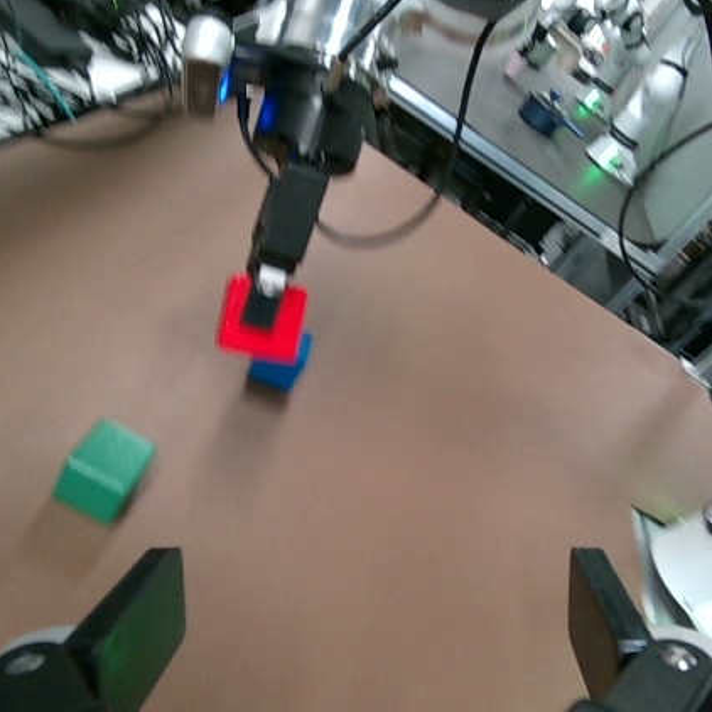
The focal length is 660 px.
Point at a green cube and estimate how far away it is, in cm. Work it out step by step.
Location: (105, 468)
Opposite edges: (73, 453), (136, 488)
Size in pixels = sqrt((136 - 73)^2 + (488 - 453)^2) = 72 px
Actual size: about 5.4 cm
Distance = focal length * actual size / size in pixels = 660 * 5.4 / 72 = 49.5 cm
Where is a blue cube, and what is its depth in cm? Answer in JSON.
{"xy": [270, 373], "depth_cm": 71.8}
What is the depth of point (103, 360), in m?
0.625
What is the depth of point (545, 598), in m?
0.719
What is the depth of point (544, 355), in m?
1.143
